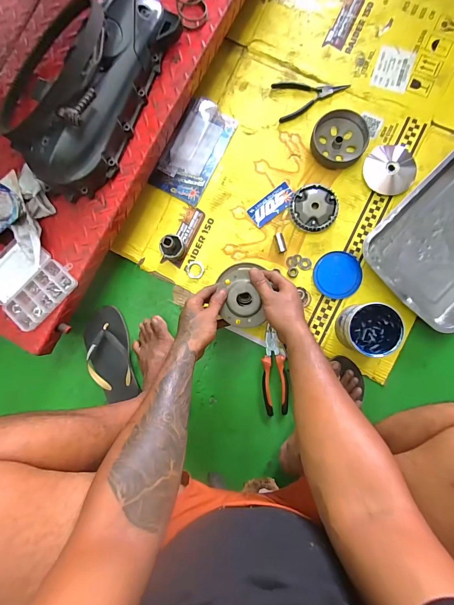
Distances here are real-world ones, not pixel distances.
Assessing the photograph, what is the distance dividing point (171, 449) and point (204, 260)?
1.407 ft

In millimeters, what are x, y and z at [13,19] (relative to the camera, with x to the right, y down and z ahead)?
(-437, -579, 615)

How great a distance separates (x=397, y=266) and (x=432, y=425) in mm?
410

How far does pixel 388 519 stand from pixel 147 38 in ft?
2.508

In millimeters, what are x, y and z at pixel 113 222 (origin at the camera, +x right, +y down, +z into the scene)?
(-217, -152, 573)

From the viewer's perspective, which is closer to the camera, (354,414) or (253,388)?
(354,414)

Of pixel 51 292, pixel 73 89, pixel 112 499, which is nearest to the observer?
pixel 112 499

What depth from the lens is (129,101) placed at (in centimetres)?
54.0

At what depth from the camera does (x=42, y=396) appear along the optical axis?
72.1 centimetres

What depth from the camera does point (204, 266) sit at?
691 millimetres

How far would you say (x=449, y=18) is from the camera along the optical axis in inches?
27.79

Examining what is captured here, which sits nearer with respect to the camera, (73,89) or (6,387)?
(73,89)

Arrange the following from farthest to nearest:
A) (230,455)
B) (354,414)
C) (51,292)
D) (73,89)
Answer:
1. (230,455)
2. (51,292)
3. (73,89)
4. (354,414)

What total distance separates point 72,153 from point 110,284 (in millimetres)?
289

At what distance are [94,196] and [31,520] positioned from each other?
0.505m

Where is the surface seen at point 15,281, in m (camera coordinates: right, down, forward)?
(-0.390, -0.039, 0.555)

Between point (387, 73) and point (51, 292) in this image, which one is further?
point (387, 73)

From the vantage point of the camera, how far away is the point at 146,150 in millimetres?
573

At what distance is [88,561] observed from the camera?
0.257 metres

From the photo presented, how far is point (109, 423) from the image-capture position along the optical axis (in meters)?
0.462

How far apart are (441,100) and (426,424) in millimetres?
751

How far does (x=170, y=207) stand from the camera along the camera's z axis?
0.699 meters

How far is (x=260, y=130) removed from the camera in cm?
70.4
